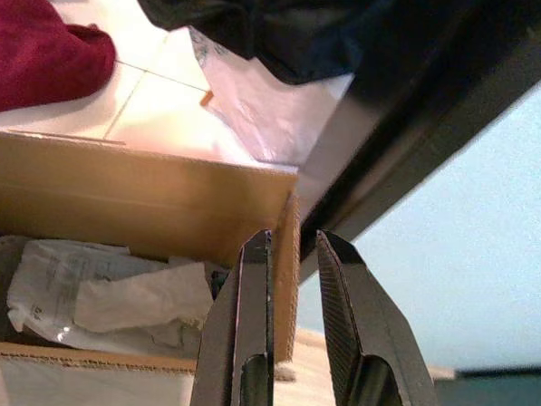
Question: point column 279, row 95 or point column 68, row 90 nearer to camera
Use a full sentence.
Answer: Looking at point column 279, row 95 and point column 68, row 90, what sits nearer the lens is point column 279, row 95.

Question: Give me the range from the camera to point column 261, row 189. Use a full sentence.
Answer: Seen from the camera, point column 261, row 189 lies at a depth of 40.4cm.

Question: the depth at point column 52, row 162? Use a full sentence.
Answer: The distance between the camera and point column 52, row 162 comes out to 37.5cm.

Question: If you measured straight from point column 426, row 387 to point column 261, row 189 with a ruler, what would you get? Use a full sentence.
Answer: Going straight from point column 426, row 387 to point column 261, row 189 covers 34.4cm.

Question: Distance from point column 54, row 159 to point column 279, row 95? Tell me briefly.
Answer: Straight-line distance, point column 279, row 95 to point column 54, row 159: 32.9cm.

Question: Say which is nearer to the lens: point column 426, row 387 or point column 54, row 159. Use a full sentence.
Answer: Of point column 426, row 387 and point column 54, row 159, the one in front from the camera's view is point column 426, row 387.

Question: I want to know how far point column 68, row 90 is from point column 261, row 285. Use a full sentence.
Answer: Measured point to point, point column 68, row 90 and point column 261, row 285 are 92.1cm apart.

